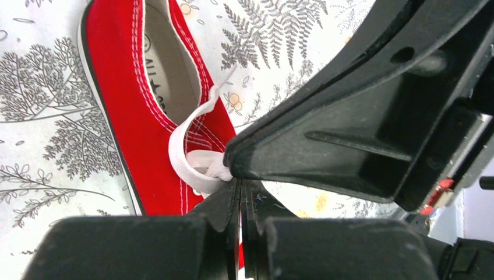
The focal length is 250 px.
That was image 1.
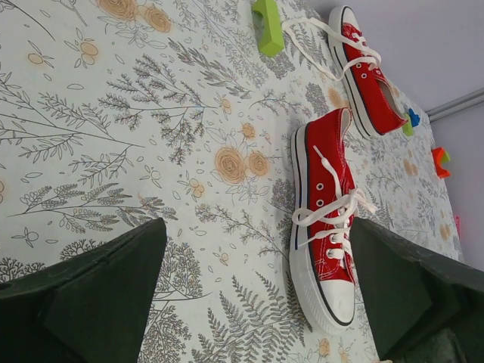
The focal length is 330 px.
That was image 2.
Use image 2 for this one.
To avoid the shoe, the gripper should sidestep left.
